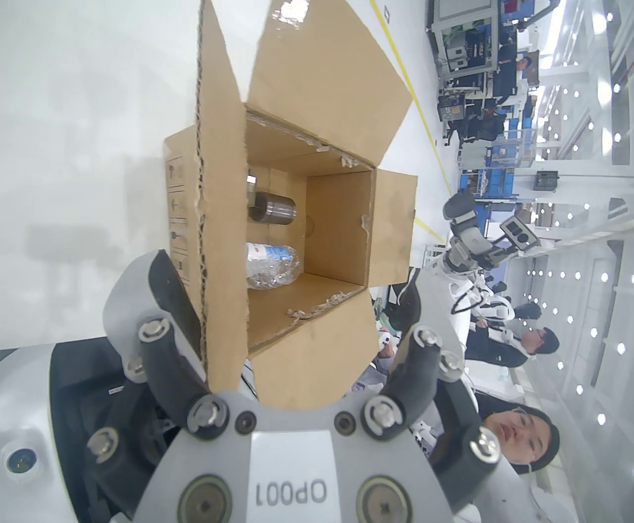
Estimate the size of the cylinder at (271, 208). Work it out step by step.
Real size ≈ 8.1 cm
Opposite edges: (253, 205), (297, 214)
Size in the image = sqrt((297 - 253)^2 + (214 - 205)^2) = 45 px
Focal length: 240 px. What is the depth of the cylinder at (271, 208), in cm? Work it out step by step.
Depth = focal length * real size / size in the image = 240 * 8.1 / 45 = 43.2 cm
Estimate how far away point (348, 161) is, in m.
0.365
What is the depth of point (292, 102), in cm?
22.9
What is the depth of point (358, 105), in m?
0.296
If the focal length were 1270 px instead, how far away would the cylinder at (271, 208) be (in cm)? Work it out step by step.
Depth = focal length * real size / size in the image = 1270 * 8.1 / 45 = 228.6 cm
